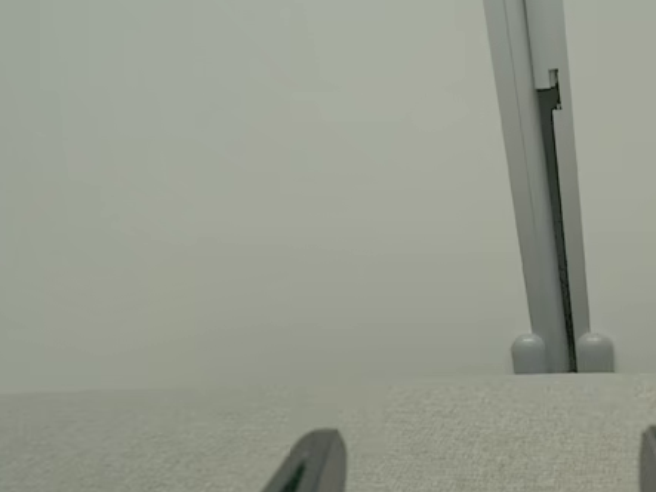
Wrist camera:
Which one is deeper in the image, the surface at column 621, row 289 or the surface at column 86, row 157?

surface at column 86, row 157

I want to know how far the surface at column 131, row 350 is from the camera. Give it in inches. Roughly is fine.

41

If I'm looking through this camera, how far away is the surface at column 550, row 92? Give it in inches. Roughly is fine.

27

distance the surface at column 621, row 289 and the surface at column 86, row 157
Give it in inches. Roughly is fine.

25

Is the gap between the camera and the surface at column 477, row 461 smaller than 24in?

Yes

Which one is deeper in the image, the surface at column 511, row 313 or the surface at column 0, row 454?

surface at column 511, row 313

